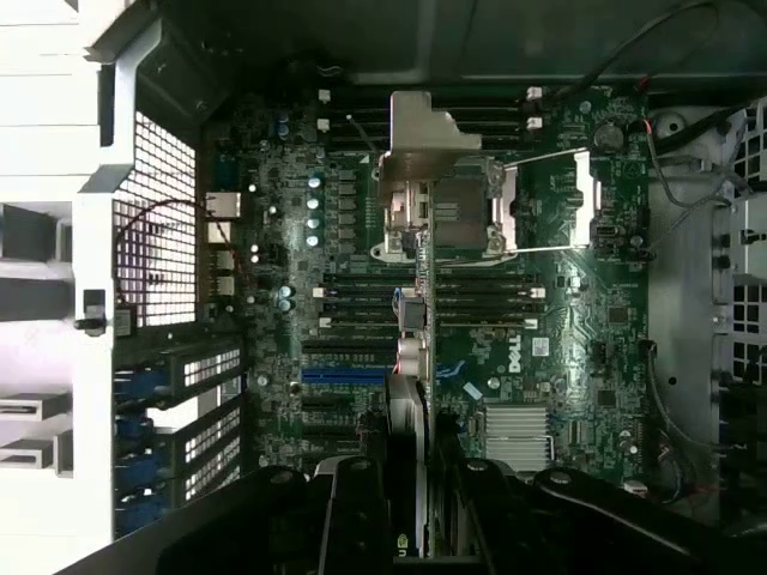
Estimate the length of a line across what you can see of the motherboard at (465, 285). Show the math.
True span ≈ 30.4 cm
Endpoints: (211, 285), (646, 285)
Span in pixels = 646 - 211 = 435 px
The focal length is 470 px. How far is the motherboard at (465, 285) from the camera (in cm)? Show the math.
Depth = focal length × true span / span in pixels = 470 × 30.4 / 435 = 32.8 cm
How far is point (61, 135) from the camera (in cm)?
37.1
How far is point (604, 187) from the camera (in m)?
0.33
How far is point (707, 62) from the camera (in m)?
0.30
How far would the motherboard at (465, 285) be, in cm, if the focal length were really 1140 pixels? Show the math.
Depth = focal length × true span / span in pixels = 1140 × 30.4 / 435 = 79.7 cm
